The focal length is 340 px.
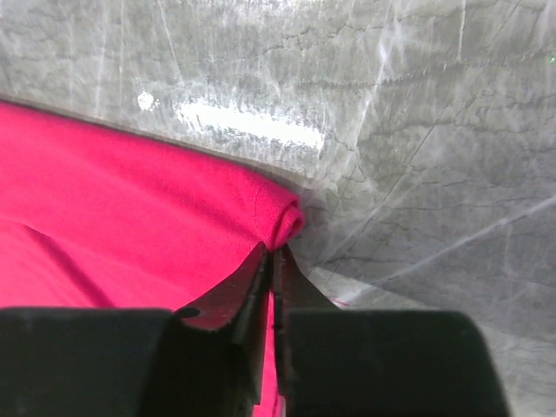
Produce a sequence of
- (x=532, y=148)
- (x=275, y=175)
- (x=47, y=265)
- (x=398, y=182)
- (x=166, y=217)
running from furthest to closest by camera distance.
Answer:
(x=47, y=265), (x=166, y=217), (x=275, y=175), (x=398, y=182), (x=532, y=148)

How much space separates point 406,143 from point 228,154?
0.069 m

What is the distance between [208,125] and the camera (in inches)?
5.41

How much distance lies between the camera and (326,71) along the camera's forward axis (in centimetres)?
10.8

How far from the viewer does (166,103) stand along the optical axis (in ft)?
0.465

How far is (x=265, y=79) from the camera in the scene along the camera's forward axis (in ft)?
0.387

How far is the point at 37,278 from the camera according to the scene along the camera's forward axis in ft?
0.848

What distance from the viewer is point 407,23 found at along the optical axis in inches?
3.63

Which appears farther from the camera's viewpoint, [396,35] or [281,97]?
[281,97]

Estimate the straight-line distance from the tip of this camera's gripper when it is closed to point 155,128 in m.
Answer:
0.074

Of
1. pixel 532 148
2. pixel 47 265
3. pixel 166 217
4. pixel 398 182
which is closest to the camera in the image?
pixel 532 148

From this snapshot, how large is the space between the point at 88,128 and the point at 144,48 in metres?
0.057

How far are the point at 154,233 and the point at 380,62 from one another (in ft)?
0.443

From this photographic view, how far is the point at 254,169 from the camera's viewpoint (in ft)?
0.454

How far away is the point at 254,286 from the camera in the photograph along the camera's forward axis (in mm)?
95

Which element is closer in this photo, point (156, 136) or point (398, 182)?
point (398, 182)

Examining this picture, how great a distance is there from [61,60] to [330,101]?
131 millimetres

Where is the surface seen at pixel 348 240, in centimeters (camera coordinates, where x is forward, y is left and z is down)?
(13.5, -2.5, 1.3)

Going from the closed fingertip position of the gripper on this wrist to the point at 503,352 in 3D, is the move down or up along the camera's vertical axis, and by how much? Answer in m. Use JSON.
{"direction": "down", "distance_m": 0.037}

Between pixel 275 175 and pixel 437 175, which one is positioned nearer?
pixel 437 175

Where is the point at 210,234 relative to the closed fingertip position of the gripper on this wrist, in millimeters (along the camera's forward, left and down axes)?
(9, 29, -6)

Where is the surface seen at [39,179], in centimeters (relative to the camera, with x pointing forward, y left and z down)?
(19.6, 14.3, -1.6)

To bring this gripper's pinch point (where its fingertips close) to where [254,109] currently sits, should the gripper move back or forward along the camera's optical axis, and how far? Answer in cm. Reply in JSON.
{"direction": "back", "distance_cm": 2.4}

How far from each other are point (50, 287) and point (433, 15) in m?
0.296

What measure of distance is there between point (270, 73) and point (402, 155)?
5.2 cm

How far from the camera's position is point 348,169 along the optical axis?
0.121 m

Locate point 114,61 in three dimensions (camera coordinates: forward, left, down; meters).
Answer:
(0.143, 0.072, -0.062)
